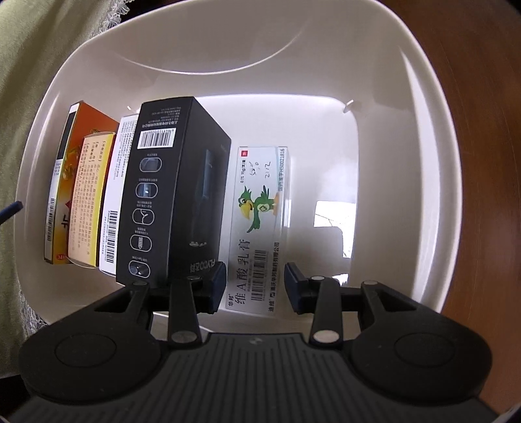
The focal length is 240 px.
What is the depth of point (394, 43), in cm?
9.0
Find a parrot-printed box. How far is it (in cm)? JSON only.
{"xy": [263, 168], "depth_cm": 20.8}
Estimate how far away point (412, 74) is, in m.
0.086
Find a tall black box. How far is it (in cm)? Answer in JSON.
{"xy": [169, 234], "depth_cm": 13.3}
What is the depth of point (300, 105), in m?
0.203
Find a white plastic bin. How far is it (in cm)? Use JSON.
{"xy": [275, 69], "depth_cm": 17.6}
